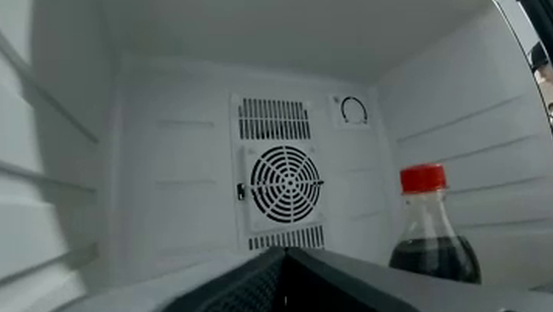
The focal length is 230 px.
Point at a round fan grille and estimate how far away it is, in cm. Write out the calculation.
Position in the image: (285, 183)
Edges: (259, 210), (310, 158)
Size in pixels = √((310 - 259)² + (210 - 158)²) = 73 px
True size ≈ 8.0 cm
Distance = focal length × true size / size in pixels = 230 × 8.0 / 73 = 25.2 cm
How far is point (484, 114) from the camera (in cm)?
20.0
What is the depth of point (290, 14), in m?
0.190
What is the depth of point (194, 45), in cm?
20.9
